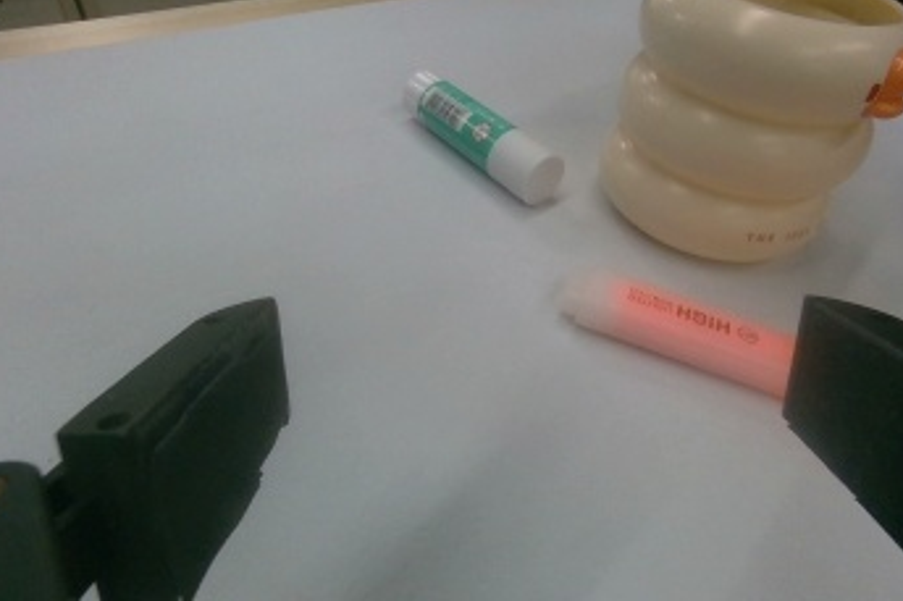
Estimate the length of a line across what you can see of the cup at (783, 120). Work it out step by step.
True size ≈ 9.5 cm
Endpoints: (625, 78), (871, 144)
Size in pixels = √((871 - 625)² + (144 - 78)²) = 255 px
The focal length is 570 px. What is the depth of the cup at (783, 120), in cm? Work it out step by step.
Depth = focal length × true size / size in pixels = 570 × 9.5 / 255 = 21.2 cm
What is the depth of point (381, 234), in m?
0.234
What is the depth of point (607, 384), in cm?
19.2
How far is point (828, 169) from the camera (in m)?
0.209
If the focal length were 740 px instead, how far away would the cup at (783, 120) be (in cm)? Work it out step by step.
Depth = focal length × true size / size in pixels = 740 × 9.5 / 255 = 27.6 cm
